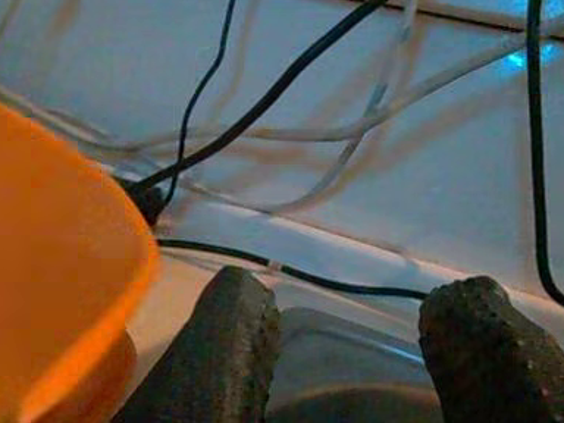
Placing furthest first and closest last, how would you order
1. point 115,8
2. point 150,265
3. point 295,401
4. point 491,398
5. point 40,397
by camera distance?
point 115,8 → point 295,401 → point 150,265 → point 40,397 → point 491,398

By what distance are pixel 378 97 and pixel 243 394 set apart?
31.9 cm

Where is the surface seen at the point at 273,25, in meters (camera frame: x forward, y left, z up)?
(0.406, 0.005, 0.125)

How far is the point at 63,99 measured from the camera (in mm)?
487

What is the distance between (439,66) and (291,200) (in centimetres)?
13.9

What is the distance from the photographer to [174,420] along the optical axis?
63mm

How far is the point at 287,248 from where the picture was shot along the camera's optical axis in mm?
424

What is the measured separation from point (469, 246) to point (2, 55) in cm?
40.7

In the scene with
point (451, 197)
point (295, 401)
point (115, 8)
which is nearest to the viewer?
point (295, 401)

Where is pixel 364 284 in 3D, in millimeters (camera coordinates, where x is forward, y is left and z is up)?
(404, -58, -51)

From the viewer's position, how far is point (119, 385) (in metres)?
0.221

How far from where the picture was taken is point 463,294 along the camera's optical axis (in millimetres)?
94

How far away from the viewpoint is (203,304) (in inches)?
3.54

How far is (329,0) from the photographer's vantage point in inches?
15.36

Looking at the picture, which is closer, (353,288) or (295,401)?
(295,401)

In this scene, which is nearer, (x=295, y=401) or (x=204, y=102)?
(x=295, y=401)

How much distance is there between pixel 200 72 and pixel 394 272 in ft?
0.651

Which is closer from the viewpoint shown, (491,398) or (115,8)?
(491,398)

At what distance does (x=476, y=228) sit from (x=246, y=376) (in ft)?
1.106

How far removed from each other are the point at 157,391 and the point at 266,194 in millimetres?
371

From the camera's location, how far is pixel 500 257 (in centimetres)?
37.9

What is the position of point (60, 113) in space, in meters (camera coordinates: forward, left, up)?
(0.490, 0.179, 0.079)

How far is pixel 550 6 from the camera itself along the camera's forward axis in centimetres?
32.0
